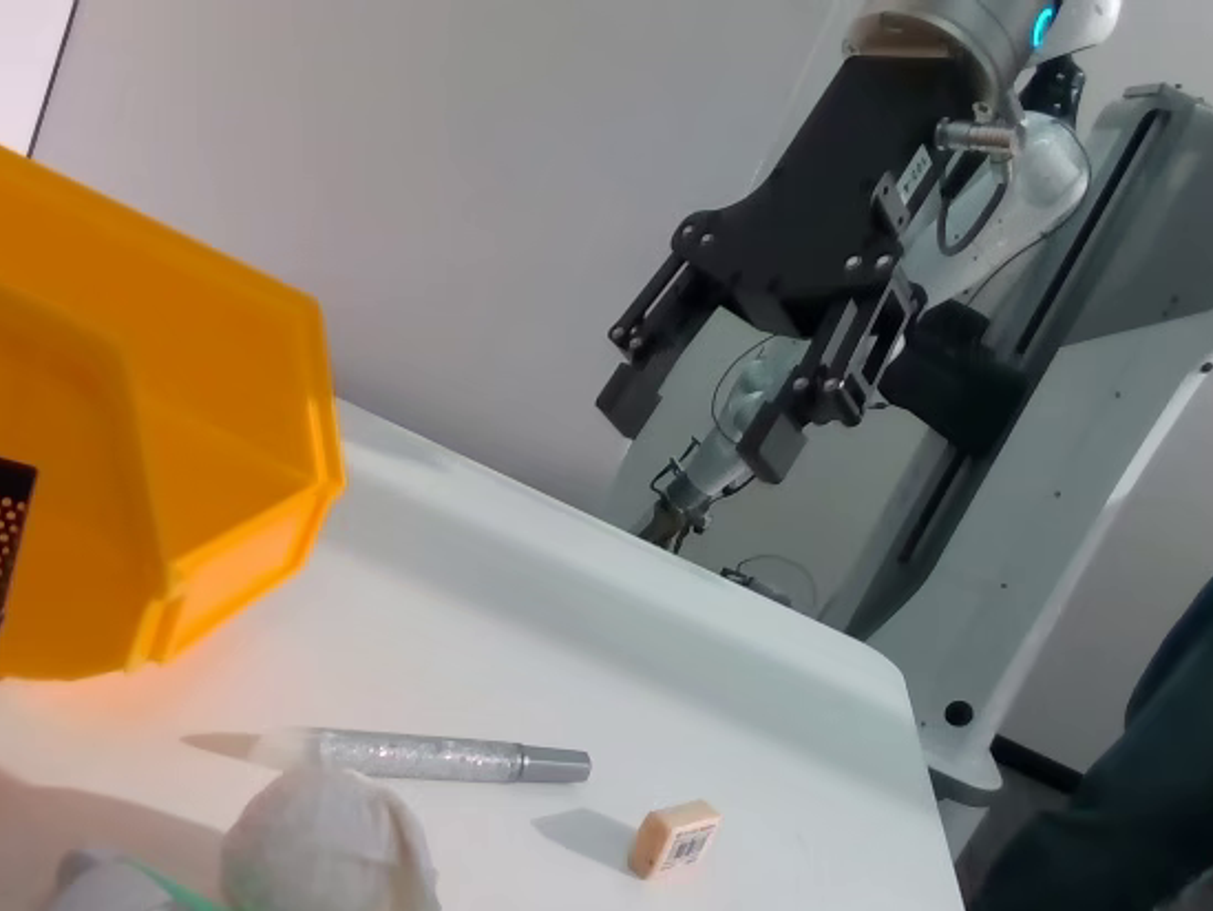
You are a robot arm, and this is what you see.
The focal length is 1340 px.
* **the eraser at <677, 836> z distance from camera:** 46.3 centimeters
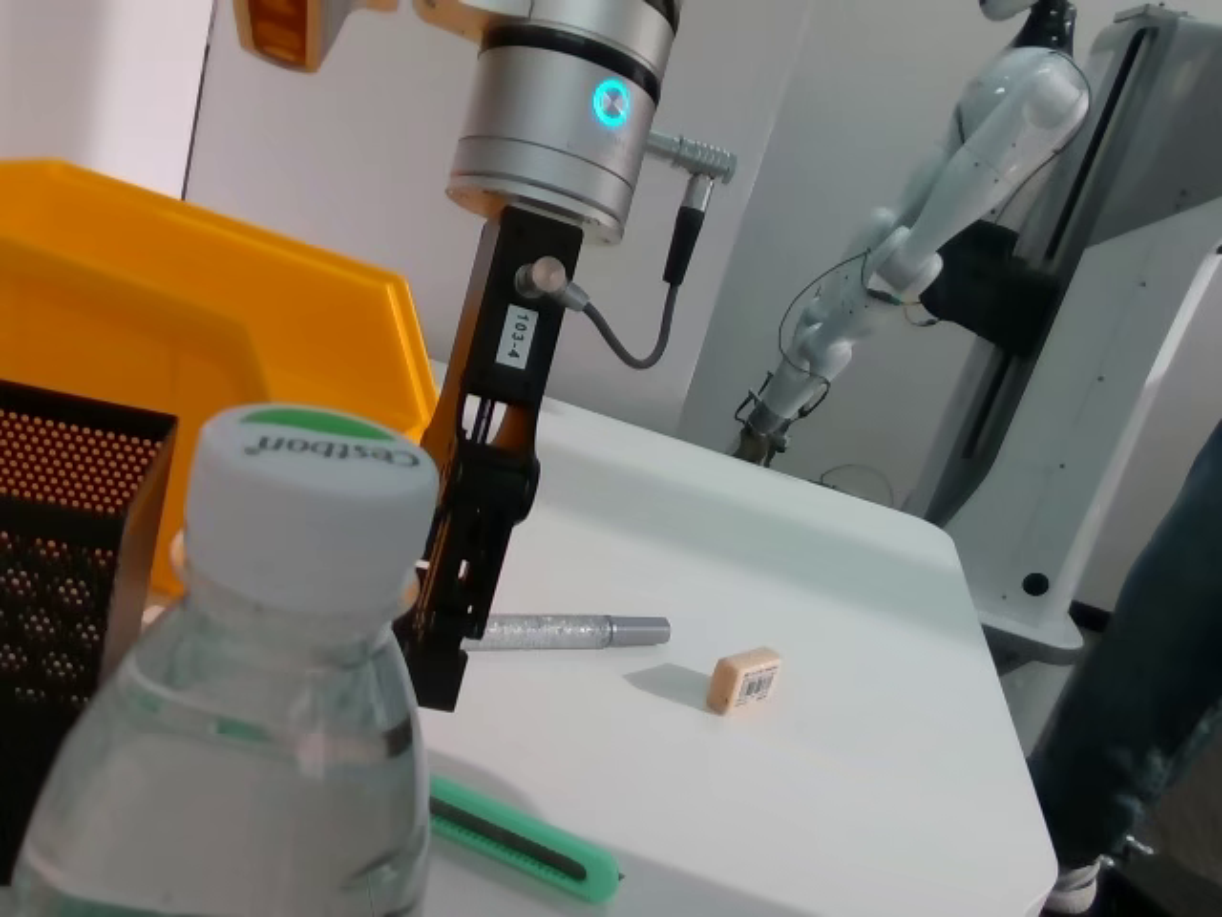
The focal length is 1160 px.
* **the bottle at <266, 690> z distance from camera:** 15.3 centimeters
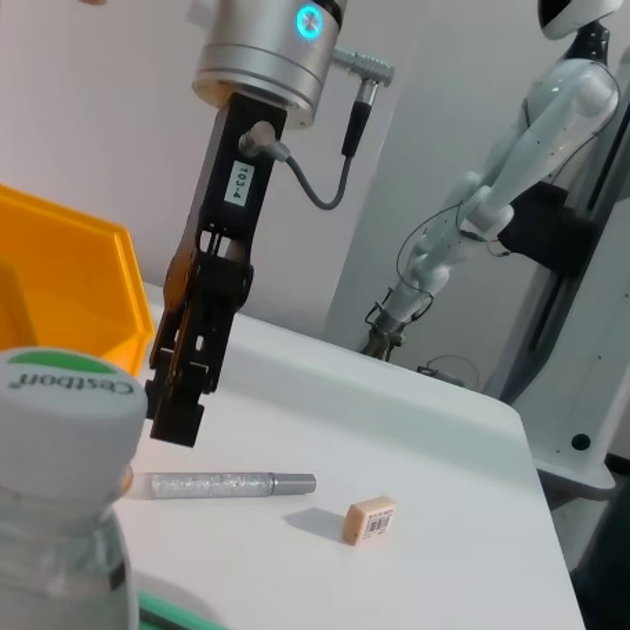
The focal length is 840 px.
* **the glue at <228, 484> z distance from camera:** 49.0 centimeters
